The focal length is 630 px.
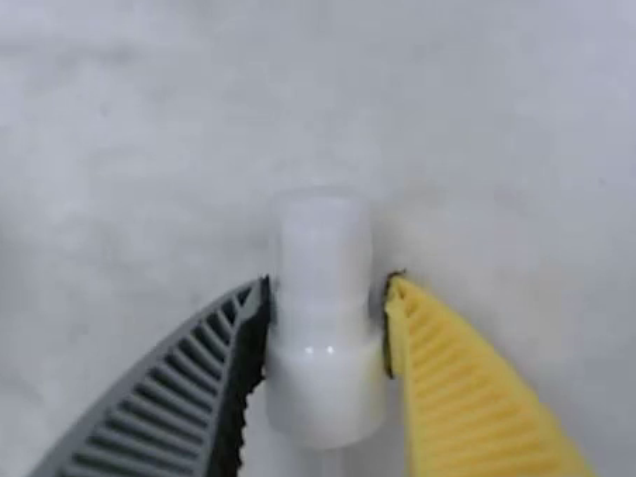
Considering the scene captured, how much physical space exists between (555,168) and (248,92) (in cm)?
6.4

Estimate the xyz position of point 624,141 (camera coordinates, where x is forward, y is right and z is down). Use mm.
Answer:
(119, 58, -19)

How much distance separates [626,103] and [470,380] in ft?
0.20

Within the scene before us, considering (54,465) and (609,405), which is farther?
(609,405)

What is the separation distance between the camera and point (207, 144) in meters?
0.14

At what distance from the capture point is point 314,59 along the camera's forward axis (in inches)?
4.97

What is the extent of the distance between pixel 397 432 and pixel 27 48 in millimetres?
114

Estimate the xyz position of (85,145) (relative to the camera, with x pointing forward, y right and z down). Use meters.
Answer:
(0.140, -0.051, -0.020)

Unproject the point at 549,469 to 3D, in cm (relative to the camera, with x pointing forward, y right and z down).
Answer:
(8.4, 3.0, 3.0)

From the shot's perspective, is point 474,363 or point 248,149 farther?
point 248,149

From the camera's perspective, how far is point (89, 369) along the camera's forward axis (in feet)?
0.50

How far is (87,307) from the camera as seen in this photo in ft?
0.49

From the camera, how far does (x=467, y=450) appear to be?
0.290ft

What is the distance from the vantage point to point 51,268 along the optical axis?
0.15 meters

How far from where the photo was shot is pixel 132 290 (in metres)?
0.15

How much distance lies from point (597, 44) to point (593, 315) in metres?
0.05

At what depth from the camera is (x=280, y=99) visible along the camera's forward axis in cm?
13.0

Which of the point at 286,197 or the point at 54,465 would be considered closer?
the point at 54,465

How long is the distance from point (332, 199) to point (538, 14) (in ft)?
0.17

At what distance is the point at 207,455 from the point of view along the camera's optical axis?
0.09 metres
